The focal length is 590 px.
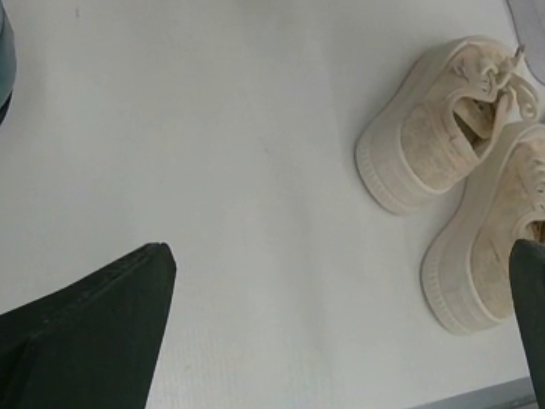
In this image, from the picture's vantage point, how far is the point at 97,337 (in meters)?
0.110

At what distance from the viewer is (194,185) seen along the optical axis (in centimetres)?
38.8

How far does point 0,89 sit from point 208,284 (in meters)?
0.164

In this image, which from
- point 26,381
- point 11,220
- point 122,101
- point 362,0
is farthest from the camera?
point 362,0

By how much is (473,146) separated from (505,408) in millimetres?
235

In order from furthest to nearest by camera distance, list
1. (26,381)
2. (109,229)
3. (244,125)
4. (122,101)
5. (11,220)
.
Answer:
(244,125) > (122,101) > (109,229) > (11,220) > (26,381)

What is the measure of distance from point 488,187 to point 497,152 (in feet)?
0.156

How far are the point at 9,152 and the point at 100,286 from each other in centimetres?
24.4

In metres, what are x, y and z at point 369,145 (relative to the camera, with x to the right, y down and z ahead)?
(0.078, -0.048, 0.463)

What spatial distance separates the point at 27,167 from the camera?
1.097ft

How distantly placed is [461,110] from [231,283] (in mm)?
226

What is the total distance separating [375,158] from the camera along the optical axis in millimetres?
454

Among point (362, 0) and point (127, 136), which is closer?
point (127, 136)

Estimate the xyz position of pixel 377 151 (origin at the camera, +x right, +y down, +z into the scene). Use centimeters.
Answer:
(8.2, -4.2, 45.4)

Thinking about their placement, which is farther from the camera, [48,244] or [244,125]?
[244,125]

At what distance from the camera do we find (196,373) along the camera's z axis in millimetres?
355

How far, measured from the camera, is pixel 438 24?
0.596 metres

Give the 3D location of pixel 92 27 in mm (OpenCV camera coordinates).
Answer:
(-112, -111, 378)

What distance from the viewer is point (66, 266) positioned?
1.089ft

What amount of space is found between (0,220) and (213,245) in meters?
0.122

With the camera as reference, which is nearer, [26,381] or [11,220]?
[26,381]

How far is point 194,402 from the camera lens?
350 mm

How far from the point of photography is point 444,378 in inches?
18.28
